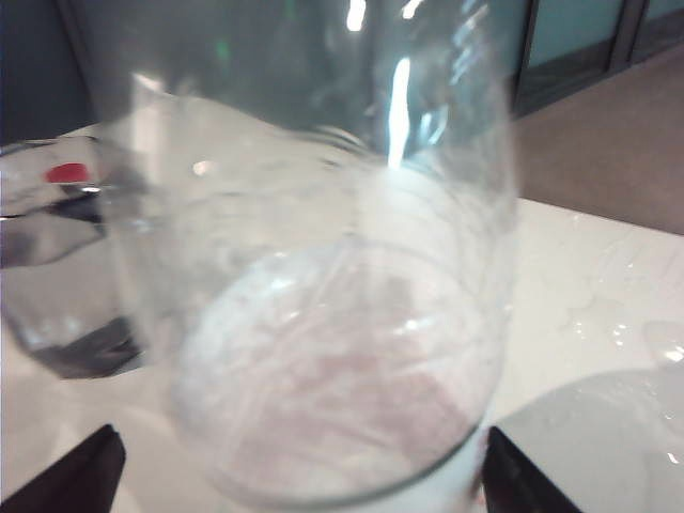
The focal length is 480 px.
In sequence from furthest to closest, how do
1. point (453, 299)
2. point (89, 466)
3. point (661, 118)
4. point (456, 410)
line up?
point (661, 118) > point (453, 299) > point (456, 410) > point (89, 466)

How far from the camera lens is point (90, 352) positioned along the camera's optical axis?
24.5 cm

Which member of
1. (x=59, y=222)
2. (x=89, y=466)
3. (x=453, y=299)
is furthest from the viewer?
(x=453, y=299)

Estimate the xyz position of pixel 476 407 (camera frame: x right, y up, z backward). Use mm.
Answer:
(62, -74, -237)

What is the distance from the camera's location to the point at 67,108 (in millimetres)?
1244

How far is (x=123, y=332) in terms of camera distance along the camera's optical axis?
0.249 meters

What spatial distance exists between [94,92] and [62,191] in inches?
48.58

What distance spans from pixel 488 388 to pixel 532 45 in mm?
2866

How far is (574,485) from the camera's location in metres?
0.205

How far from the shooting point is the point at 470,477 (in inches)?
8.26

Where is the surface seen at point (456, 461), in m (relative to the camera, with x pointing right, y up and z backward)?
(0.048, -0.091, -0.216)

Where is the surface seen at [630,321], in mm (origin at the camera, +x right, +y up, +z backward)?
(162, -38, -280)

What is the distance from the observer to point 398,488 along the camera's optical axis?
20.5 cm

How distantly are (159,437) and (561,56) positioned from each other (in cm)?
328.2

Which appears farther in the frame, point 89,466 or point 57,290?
point 57,290

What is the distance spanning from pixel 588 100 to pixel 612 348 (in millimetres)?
2992

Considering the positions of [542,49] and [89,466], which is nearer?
[89,466]

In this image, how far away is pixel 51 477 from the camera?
0.080 m

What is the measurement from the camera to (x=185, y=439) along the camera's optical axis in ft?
0.748

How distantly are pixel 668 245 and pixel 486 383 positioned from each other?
18.8 cm

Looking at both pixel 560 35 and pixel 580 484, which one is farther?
pixel 560 35

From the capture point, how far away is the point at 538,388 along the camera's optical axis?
0.245 meters

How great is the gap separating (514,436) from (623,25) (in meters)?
3.729
